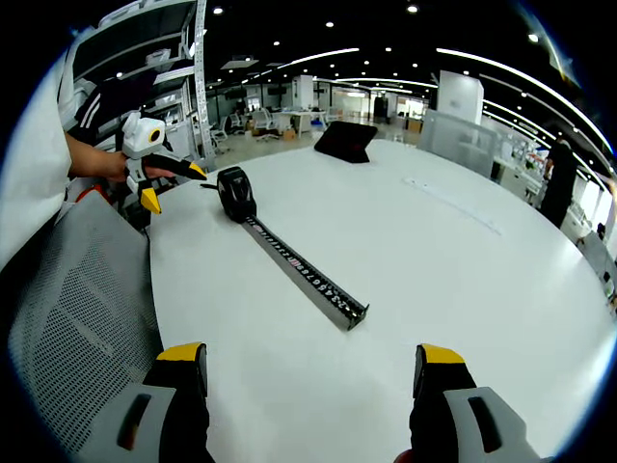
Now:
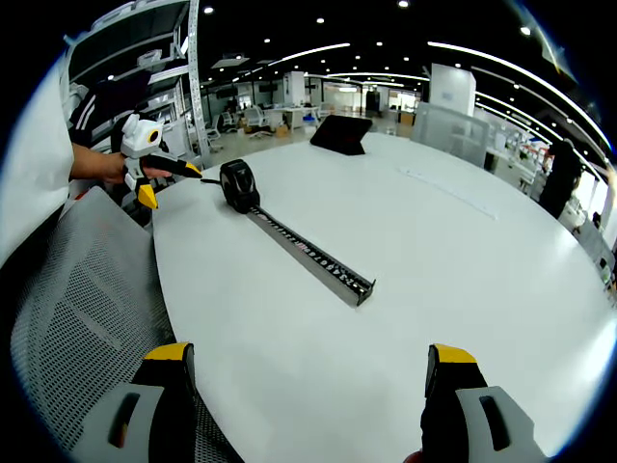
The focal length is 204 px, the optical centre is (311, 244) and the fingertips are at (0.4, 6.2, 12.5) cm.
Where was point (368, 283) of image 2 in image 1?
[361, 307]
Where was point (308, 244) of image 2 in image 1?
[301, 260]
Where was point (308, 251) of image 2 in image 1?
[301, 268]
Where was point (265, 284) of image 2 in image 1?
[255, 300]
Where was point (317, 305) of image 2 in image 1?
[307, 327]
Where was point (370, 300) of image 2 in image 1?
[362, 325]
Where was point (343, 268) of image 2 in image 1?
[336, 289]
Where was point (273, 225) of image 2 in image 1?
[267, 237]
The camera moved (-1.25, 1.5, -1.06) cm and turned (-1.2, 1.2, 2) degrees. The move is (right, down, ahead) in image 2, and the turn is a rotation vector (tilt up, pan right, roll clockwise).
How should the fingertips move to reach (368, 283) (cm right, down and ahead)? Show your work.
In image 1: (361, 307)
Lens distortion: too large to triangulate
Estimated depth ≈ 20.0 cm
Right of the camera ≈ 5.8 cm
Down from the camera ≈ 4.0 cm
Offset = (right, down, depth) - fingertips = (5.8, 4.0, 20.0) - (0.4, 6.2, 12.5) = (5.4, -2.2, 7.5) cm
Between the fingers? no
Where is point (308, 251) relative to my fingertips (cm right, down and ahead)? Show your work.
In image 1: (301, 268)
Lens distortion: small
With the camera's turn undone = (301, 268) rotated by (1.2, -1.2, -2) degrees = (298, 264)
Shift in y = 264 - 251 = 13 px
Pixels from centre = 264 - 244 = 20 px
Depth = (focal length · move down - pixels from centre · move ahead) / shift = (204 · 1.5 - 20 · (-1.06)) / 13 = (306 - (-21.2)) / 13 = 327.2 / 13 = 25.2 cm
Right of the camera = (x - centre x) · depth / focal length = (308 - 311) · 25.2 / 204 = -0.4 cm
Down from the camera = (y - centre y) · depth / focal length = (251 - 244) · 25.2 / 204 = 0.9 cm
Offset = (right, down, depth) - fingertips = (-0.4, 0.9, 25.2) - (0.4, 6.2, 12.5) = (-0.8, -5.3, 12.7) cm
Between the fingers? no
